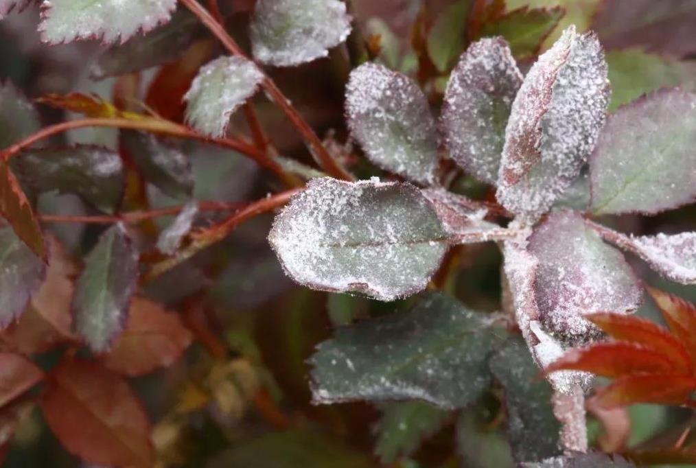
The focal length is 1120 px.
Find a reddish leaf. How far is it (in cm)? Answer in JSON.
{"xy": [612, 360], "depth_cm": 15.9}
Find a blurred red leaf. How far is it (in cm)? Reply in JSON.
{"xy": [147, 340], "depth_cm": 24.1}
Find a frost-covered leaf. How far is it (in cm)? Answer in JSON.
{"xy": [409, 356], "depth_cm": 20.6}
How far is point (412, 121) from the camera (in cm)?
19.9
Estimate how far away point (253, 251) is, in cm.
27.9
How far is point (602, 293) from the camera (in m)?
0.18
